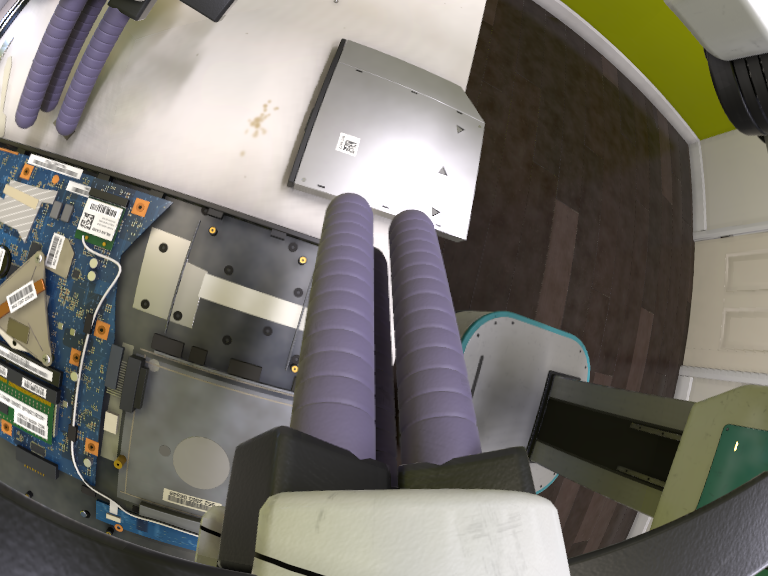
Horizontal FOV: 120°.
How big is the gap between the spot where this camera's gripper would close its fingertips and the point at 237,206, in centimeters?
12.6

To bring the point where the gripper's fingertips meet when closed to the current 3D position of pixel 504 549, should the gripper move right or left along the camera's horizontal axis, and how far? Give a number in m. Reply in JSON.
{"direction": "right", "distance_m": 0.018}

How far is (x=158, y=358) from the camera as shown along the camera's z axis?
0.19 m

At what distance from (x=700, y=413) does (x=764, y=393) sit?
0.10 metres

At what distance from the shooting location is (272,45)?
23.0cm

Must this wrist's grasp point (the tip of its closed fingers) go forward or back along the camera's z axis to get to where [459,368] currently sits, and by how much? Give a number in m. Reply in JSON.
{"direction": "back", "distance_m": 0.059}

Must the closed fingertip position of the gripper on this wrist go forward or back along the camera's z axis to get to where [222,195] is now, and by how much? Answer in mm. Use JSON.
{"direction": "forward", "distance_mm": 79}

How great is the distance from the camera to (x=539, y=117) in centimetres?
129.0

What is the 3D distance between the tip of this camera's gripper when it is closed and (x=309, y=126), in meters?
0.13

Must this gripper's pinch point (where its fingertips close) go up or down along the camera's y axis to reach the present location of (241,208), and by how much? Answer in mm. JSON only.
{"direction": "up", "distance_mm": 28}

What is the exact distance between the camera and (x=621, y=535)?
1.46 m

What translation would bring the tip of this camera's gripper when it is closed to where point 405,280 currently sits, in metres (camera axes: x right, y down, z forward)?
(0.009, 0.021, -0.037)

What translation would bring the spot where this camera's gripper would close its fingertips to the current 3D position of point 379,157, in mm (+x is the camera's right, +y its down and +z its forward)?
(0, -66, 102)

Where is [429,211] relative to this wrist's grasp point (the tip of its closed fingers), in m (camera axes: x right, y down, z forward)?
(0.035, -0.030, 0.112)

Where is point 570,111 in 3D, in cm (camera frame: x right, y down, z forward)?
(83.1, -78.6, 136.3)

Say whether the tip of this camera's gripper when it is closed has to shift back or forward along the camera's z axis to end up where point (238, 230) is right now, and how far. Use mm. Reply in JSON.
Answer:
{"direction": "forward", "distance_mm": 71}

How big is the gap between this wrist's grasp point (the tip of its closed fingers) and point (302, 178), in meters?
0.11

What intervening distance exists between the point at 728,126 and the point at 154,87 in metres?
2.86

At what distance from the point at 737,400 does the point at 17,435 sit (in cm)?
75.2

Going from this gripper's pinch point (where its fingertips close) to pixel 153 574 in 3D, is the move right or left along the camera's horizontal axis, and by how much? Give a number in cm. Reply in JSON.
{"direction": "left", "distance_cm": 1.9}
